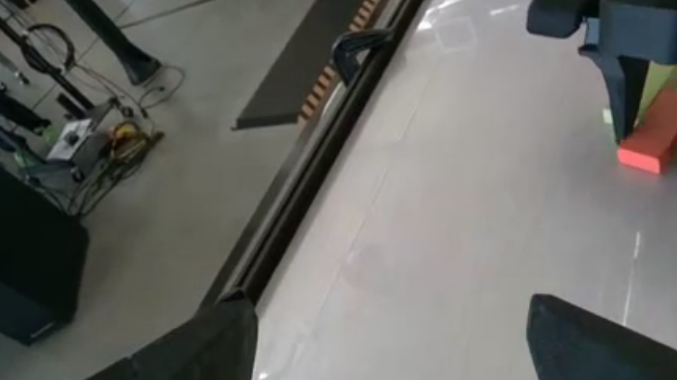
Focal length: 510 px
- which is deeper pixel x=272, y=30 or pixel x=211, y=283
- Pixel x=272, y=30
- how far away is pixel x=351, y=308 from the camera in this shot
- 0.39 m
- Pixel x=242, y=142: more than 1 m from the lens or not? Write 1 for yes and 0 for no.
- 1
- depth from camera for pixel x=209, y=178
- 2.27 m
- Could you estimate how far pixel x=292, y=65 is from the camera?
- 2.54 m
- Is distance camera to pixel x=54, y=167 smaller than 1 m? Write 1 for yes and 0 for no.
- 0
